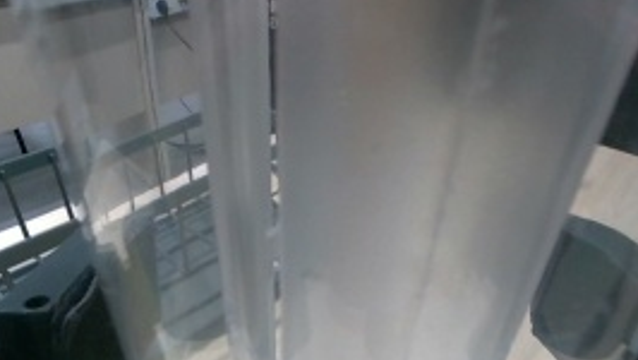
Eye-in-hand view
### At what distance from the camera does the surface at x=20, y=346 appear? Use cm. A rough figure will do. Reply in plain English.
In this image, the depth of the surface at x=20, y=346 is roughly 6 cm.

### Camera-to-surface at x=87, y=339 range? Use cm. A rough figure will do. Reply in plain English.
From where the picture was taken, the surface at x=87, y=339 is about 7 cm away.

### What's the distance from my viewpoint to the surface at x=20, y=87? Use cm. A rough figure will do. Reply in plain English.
Looking through the camera, the surface at x=20, y=87 is about 142 cm away.

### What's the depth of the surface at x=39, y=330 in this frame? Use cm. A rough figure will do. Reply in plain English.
The camera sees the surface at x=39, y=330 at a depth of 6 cm.

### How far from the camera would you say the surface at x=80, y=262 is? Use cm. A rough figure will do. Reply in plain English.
The range from the camera to the surface at x=80, y=262 is 8 cm.

